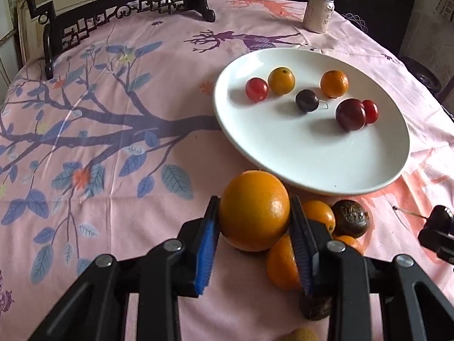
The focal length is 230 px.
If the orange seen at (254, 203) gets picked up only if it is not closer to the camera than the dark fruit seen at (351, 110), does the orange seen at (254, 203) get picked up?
no
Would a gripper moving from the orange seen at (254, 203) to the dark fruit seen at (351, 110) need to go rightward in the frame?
yes
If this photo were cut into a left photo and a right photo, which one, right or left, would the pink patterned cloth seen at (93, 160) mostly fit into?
left
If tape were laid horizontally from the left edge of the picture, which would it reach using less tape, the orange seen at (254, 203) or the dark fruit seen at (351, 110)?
the orange
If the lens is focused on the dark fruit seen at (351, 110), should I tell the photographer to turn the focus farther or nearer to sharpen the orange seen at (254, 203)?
nearer
